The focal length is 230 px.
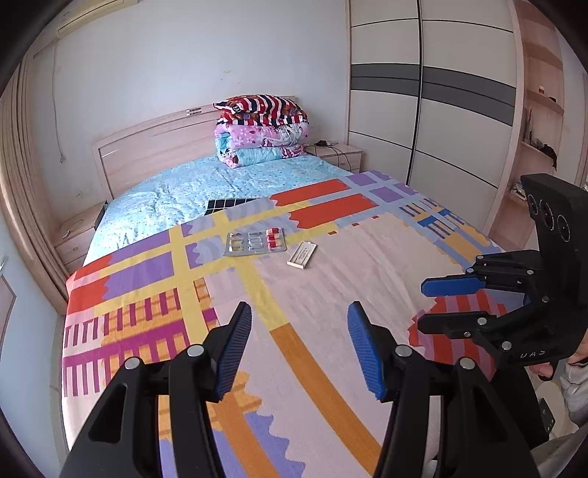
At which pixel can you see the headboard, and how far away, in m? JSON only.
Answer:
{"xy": [146, 146], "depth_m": 1.329}

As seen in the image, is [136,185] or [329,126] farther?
[329,126]

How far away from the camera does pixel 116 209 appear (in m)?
1.131

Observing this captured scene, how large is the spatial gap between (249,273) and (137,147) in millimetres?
1765

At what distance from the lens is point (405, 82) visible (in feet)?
4.546

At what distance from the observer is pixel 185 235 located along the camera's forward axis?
36.5 cm

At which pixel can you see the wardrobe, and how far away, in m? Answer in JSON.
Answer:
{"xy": [422, 121], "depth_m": 1.459}

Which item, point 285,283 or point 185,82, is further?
point 185,82

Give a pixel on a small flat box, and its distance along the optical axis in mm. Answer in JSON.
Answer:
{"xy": [301, 254], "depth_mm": 329}

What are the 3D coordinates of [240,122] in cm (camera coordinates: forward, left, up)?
(128.8, 39.3, 85.2)

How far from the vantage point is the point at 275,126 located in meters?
1.421

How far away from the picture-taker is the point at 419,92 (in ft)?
4.356

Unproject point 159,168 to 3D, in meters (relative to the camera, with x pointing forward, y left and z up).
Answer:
(1.491, 1.146, 0.679)

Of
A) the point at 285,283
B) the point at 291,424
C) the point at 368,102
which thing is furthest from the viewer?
the point at 368,102

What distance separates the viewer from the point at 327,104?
1935 mm

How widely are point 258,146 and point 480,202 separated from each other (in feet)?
5.626

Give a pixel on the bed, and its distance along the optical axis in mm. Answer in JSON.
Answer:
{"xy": [315, 331], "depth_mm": 238}

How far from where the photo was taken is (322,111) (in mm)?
1963

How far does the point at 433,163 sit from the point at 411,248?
168.6 centimetres

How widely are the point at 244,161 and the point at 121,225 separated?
0.906 m

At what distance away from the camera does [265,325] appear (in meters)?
0.242
